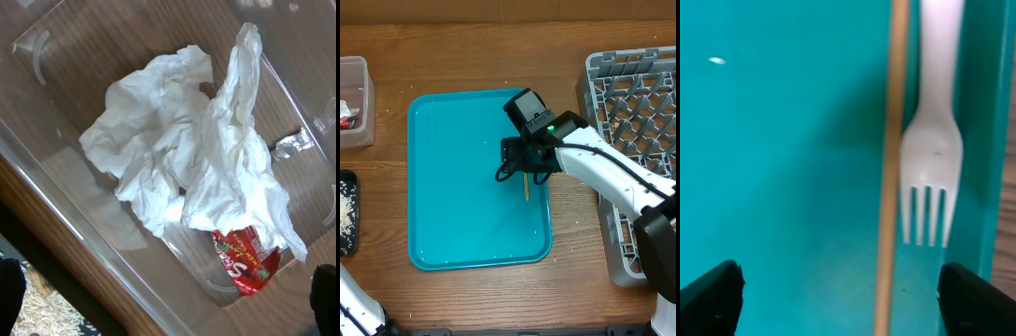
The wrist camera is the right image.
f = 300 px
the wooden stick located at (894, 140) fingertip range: 67 millimeters.
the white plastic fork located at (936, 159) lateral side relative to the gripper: Right.
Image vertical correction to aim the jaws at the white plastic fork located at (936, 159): Up.
